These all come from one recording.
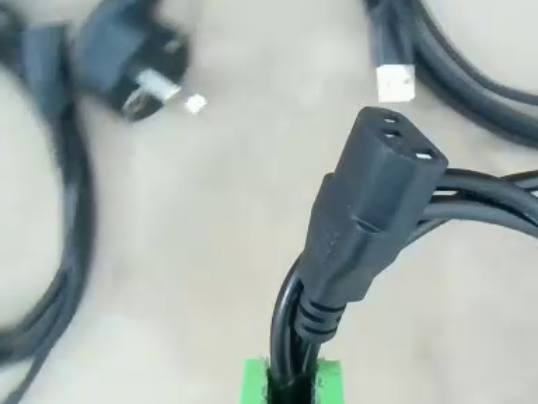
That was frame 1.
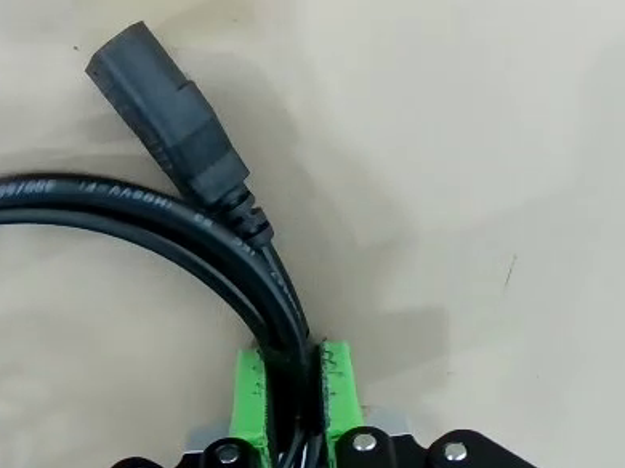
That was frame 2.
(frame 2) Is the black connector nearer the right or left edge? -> left
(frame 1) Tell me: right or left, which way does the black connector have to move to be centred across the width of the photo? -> left
